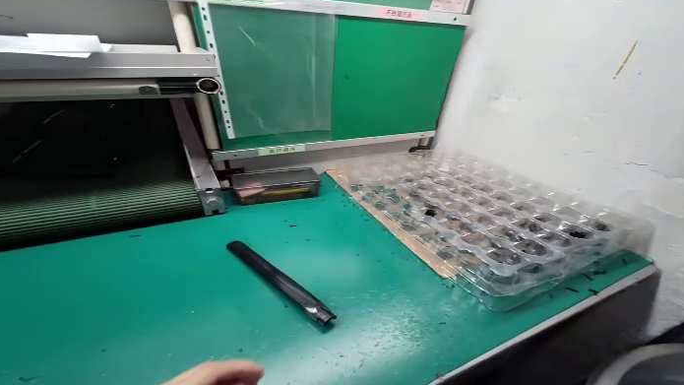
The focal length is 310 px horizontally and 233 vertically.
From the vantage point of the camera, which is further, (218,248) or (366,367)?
(218,248)

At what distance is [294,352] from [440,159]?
664 mm

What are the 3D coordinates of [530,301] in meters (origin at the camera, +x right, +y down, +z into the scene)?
(0.274, 0.211, 0.446)

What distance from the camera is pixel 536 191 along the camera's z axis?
2.117ft

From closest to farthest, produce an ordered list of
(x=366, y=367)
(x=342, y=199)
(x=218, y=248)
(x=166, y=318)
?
(x=366, y=367) → (x=166, y=318) → (x=218, y=248) → (x=342, y=199)

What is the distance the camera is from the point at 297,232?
58.2cm

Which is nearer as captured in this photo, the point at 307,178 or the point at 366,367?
the point at 366,367

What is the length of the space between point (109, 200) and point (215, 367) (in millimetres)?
456

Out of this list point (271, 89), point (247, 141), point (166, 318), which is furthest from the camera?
point (247, 141)

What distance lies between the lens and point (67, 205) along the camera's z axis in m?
0.510

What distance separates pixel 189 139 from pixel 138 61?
342 millimetres

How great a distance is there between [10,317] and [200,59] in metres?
0.503

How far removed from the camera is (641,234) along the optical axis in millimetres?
569

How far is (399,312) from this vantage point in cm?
41.5

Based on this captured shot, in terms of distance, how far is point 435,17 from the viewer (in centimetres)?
66.8

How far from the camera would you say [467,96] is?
81.8 cm

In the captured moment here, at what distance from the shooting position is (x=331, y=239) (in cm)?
56.2

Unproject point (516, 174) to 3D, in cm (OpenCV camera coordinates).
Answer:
(40.0, -5.3, 72.3)

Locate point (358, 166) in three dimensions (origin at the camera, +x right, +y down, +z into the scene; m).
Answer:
(0.038, -0.077, 0.729)

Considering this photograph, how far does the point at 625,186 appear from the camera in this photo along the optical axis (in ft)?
1.865

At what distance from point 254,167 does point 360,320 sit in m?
0.497

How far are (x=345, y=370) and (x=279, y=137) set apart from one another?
0.888 metres

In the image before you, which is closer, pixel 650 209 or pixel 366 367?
pixel 366 367
